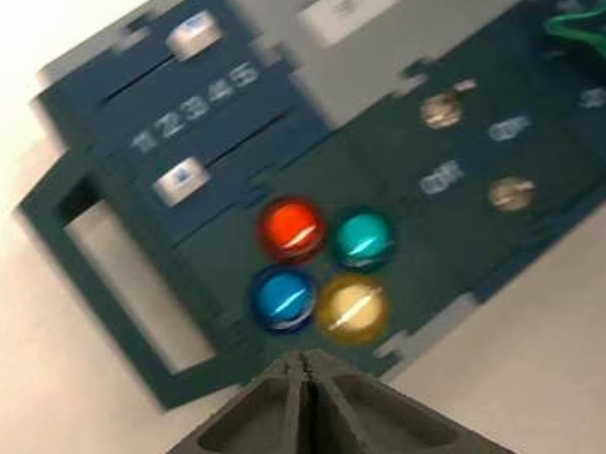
Query: Measured from the camera, is the surface at (x=587, y=232) farther than the surface at (x=565, y=9)? (yes/no)
Result: yes
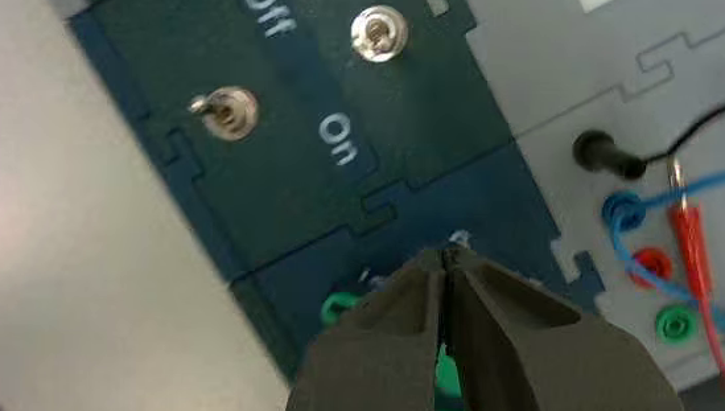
Query: Measured from the camera, is the surface at (x=662, y=38) farther than the surface at (x=193, y=298)? (yes/no)
Result: no
